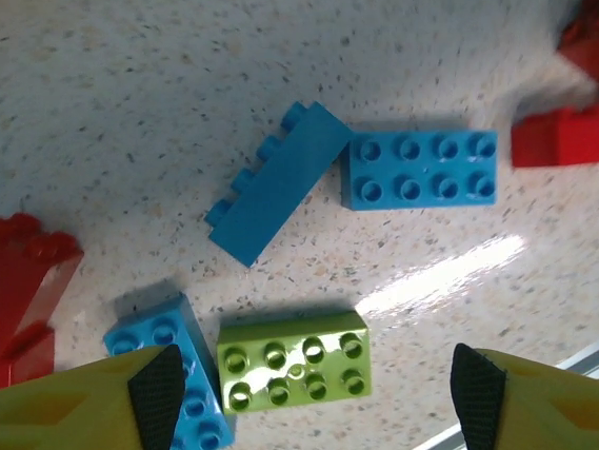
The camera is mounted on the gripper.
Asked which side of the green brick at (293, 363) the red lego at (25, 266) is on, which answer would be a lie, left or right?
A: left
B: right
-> B
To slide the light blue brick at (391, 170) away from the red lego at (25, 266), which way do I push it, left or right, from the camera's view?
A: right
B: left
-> A
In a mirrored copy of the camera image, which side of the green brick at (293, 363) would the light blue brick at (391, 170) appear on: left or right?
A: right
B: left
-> B
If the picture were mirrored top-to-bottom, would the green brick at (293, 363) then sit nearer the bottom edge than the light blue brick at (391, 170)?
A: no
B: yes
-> A
